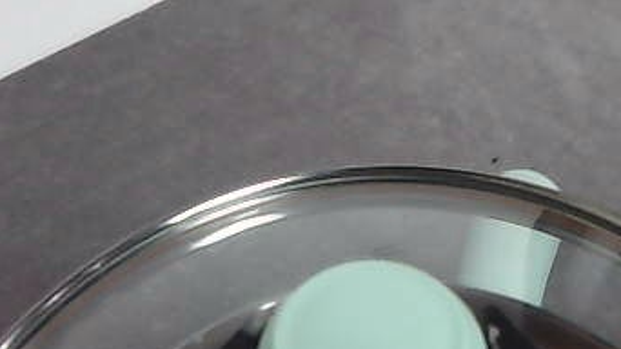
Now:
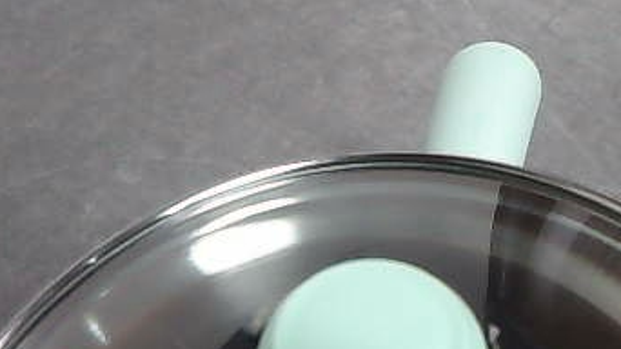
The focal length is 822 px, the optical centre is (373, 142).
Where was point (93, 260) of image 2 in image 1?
moved
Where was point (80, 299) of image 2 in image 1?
moved
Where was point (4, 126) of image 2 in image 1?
[67, 194]
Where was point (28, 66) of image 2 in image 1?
[92, 140]
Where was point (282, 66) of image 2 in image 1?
[324, 160]
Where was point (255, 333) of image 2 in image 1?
on the gripper
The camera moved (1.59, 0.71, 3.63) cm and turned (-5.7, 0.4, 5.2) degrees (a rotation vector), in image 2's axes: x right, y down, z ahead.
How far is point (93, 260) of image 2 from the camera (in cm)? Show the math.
Match in image 1: it moved, so can't triangulate
Depth by eye ≈ 16.5 cm
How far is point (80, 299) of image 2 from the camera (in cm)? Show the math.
Match in image 1: it moved, so can't triangulate
Depth by eye ≈ 16.0 cm
